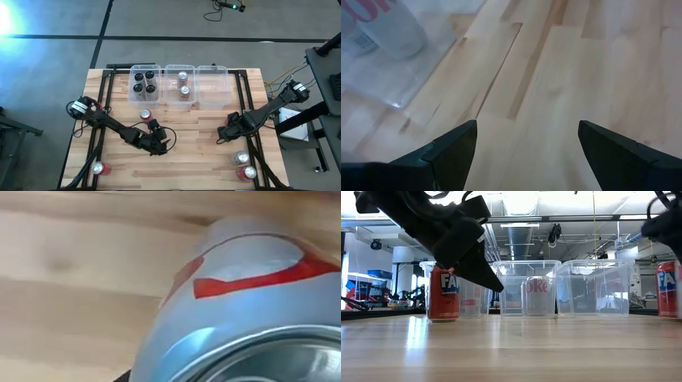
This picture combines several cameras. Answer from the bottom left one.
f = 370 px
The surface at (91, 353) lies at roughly 20.1 cm from the camera.
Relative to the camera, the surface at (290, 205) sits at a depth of 16.6 cm.
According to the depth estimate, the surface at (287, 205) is 16.6 cm from the camera.
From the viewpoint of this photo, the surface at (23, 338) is 20.5 cm away.
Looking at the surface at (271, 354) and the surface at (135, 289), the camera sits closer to the surface at (271, 354).
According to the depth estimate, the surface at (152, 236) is 18.0 cm from the camera.
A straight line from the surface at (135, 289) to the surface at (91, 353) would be 4.4 cm long.
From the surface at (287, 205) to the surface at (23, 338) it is 15.0 cm.
